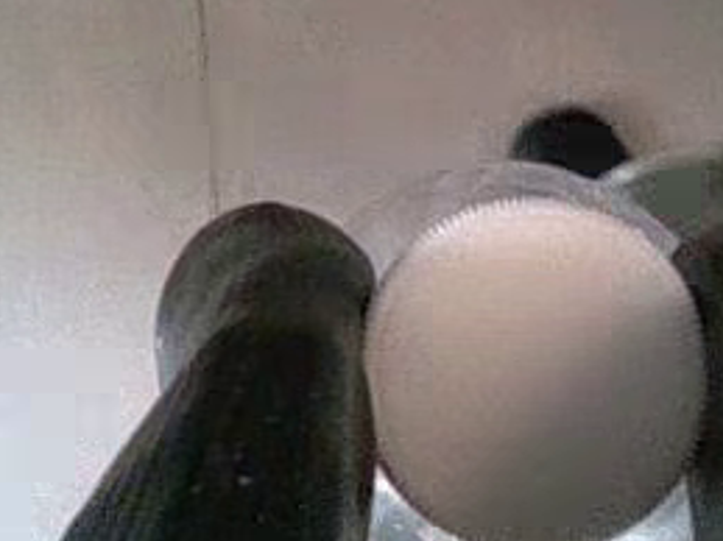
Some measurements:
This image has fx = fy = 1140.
How far off is pixel (489,241) from whoever took this picture? Roughly is fine. Answer in a sentence.
The estimated depth of pixel (489,241) from the camera is 9 cm.

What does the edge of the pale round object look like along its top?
Finely ridged or serrated

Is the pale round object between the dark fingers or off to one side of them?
Between the fingers

What depth does the camera see pixel (637,481) at? Roughly is fine. Answer in a sentence.
Pixel (637,481) is at a depth of 9 cm.

What's the depth to pixel (707,469)? Roughly is fine. Answer in a sentence.
In camera coordinates, pixel (707,469) has a depth of 9 cm.

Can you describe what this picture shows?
A blurry close-up shows a pale pinkish round object with a clear or greyish rim behind it, between dark gripper fingers, against a light surface with a thin dark line.

How far into the scene is the point at (531,377), counting from the camera? Roughly is fine. Answer in a sentence.
Along the camera's viewing axis, the point at (531,377) is 9 cm out.

